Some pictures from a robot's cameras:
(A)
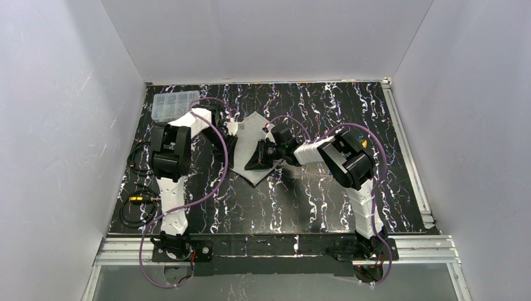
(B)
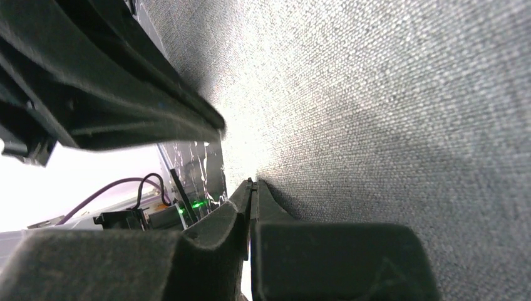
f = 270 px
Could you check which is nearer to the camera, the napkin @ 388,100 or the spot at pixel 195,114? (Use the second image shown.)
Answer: napkin @ 388,100
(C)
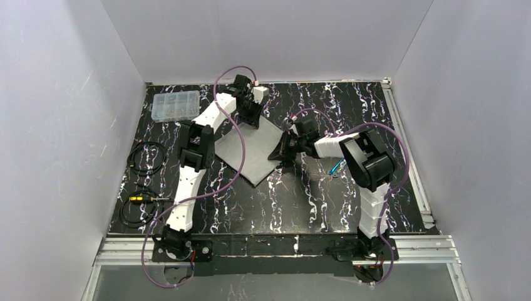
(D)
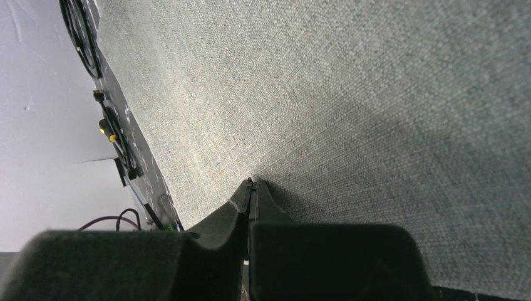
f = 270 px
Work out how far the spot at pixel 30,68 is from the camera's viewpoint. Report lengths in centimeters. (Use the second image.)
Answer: 9.8
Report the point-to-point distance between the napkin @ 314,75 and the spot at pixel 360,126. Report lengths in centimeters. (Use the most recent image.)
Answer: 2.4
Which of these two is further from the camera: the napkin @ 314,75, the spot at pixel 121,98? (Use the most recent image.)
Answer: spot at pixel 121,98
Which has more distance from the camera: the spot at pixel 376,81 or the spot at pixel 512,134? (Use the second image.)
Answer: spot at pixel 376,81
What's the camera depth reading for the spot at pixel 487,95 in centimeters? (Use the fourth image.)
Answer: 5.7
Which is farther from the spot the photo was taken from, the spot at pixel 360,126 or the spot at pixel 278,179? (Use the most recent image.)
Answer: spot at pixel 278,179
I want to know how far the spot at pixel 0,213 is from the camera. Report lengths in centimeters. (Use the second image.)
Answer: 57.8
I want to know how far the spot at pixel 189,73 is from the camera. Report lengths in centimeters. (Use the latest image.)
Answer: 17.0
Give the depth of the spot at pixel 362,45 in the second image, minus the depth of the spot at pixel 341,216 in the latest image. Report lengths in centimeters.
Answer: -3.8
